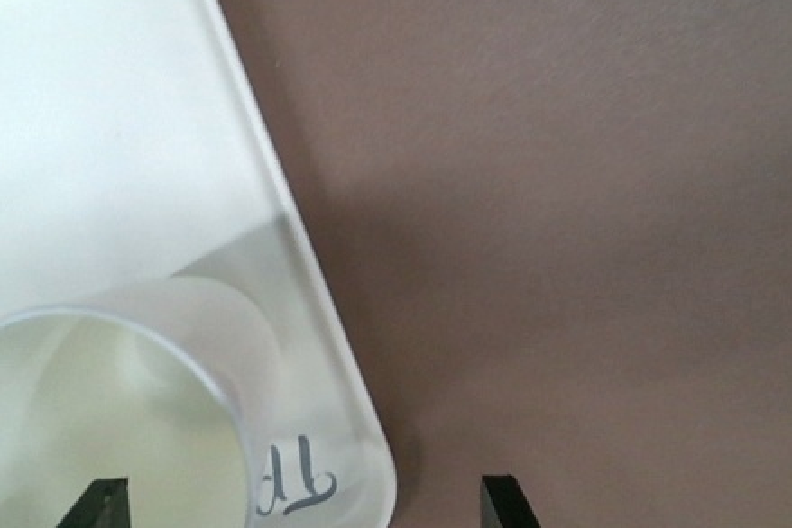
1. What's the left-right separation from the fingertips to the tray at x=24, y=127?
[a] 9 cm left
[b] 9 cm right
[a]
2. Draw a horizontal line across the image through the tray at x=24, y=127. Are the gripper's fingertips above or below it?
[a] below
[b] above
[a]
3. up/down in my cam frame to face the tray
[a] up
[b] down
[a]
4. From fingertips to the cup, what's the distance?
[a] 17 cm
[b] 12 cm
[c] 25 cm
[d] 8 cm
[d]
